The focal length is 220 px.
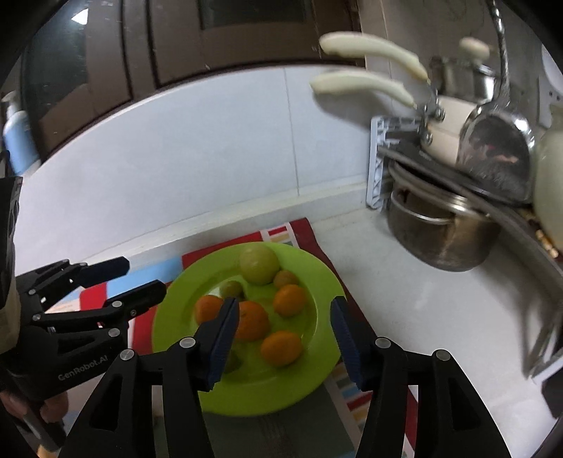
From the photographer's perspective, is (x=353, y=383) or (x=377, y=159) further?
(x=377, y=159)

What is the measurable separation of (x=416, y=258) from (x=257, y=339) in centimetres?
23.9

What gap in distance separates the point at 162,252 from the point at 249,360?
0.693 ft

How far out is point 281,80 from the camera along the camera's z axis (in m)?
0.223

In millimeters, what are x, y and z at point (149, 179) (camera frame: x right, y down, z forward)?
(-184, -85, 244)

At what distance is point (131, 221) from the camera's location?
0.266 metres

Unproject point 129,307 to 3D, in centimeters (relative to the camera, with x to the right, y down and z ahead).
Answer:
(-9.8, 4.1, 10.7)

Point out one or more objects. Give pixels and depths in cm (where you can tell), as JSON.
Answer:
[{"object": "lime green plate", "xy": [176, 317], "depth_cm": 22.3}, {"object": "steel pot", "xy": [443, 229]}, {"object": "blue bottle", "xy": [18, 137]}, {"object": "big green fruit", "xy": [259, 264], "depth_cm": 24.2}]

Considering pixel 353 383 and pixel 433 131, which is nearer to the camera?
pixel 353 383

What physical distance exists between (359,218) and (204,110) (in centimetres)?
29.1

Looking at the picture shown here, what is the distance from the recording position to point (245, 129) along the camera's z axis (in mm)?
252

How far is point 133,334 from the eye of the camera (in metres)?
0.218

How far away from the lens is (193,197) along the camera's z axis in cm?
28.4

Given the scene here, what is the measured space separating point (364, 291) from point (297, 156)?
206 mm

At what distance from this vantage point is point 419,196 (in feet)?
0.710

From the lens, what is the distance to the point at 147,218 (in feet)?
0.900

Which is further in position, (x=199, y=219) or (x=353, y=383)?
(x=199, y=219)

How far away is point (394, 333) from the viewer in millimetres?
195
